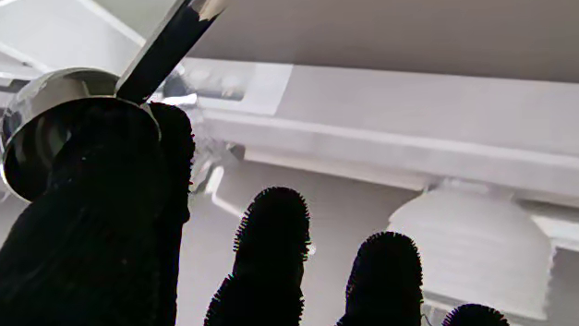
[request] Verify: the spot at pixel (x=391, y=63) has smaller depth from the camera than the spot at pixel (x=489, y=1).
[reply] No
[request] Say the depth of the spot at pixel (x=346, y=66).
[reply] Somewhere near 469 millimeters.
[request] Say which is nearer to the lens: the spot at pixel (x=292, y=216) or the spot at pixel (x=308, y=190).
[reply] The spot at pixel (x=292, y=216), by the look of it.
